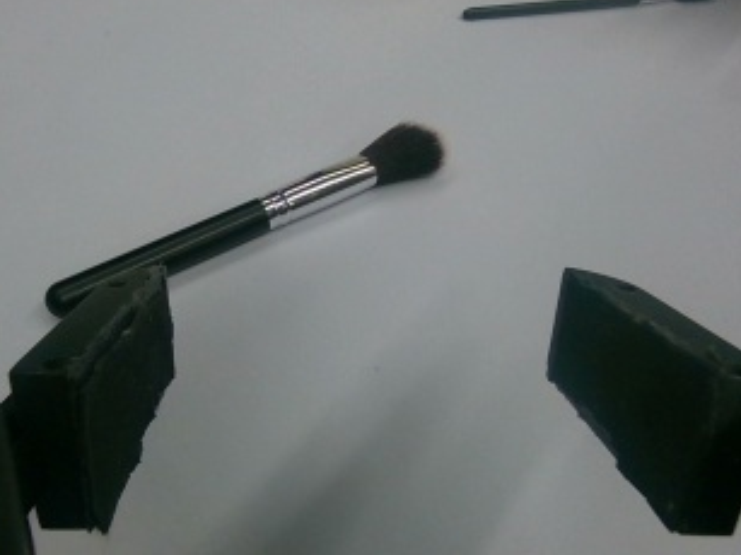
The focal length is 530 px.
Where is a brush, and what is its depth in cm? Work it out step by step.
Location: (404, 155)
Edge pixels: (47, 292), (438, 140)
Apparent size = √((438 - 47)² + (292 - 140)²) = 420 px
True size ≈ 15.1 cm
Depth = focal length × true size / apparent size = 530 × 15.1 / 420 = 19.1 cm
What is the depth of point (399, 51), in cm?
25.9
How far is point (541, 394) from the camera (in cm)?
16.0
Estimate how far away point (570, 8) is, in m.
0.29
